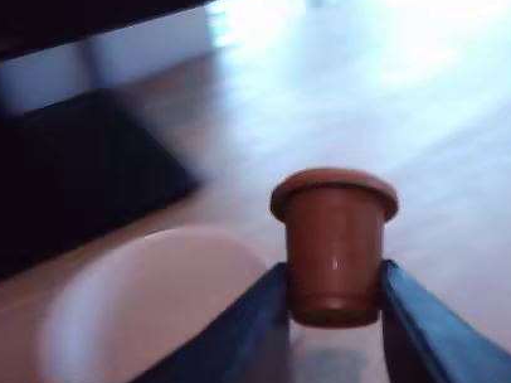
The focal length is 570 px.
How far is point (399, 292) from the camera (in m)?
0.111
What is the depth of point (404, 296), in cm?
10.9
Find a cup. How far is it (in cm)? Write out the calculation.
Pixel: (335, 211)
Edges: (334, 169), (334, 326)
Span in pixels = 326 − 169 = 157 px
True span ≈ 3.2 cm
Distance from the camera = focal length × true span / span in pixels = 570 × 3.2 / 157 = 11.6 cm
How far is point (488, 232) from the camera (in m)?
0.333
